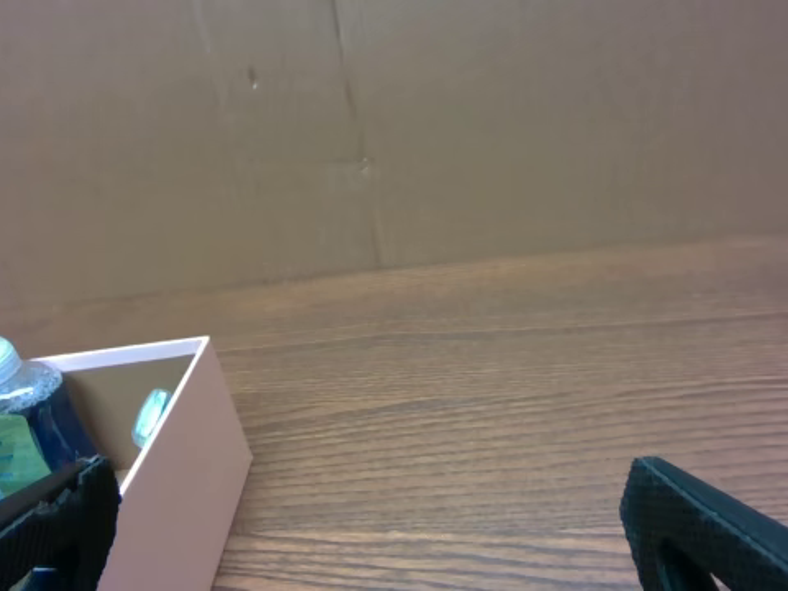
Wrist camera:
What lateral offset do the fingertips have to make up to be aligned with the bottle at pixel <0, 416>? 21.7 centimeters left
how far do I still have to push forward to be even with the bottle at pixel <0, 416> approximately 18.2 centimeters
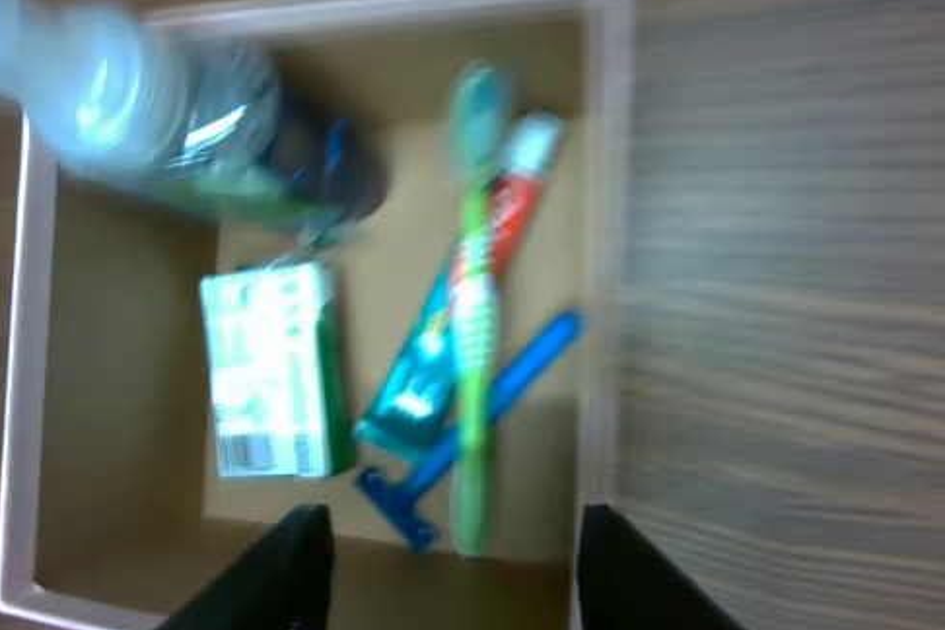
What lateral offset do the fingertips have to make up to be aligned with the green toothbrush at pixel <481, 92>? 1.1 centimeters right
how far do I still have to push forward to be even with the toothpaste tube at pixel <399, 426> approximately 14.3 centimeters
